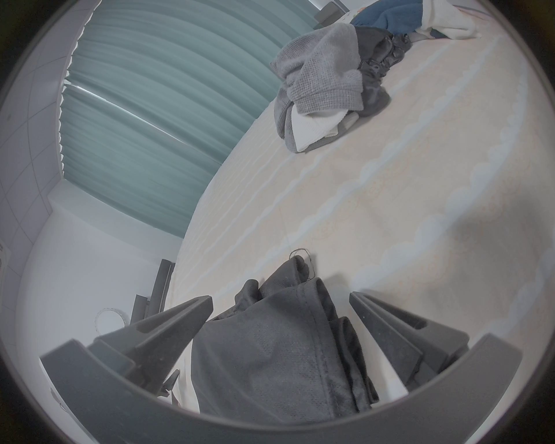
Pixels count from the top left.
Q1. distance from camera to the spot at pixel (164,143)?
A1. about 47.4 inches

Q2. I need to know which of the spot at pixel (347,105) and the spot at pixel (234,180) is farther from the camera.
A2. the spot at pixel (234,180)

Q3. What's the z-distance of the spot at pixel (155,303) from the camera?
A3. about 61.5 inches

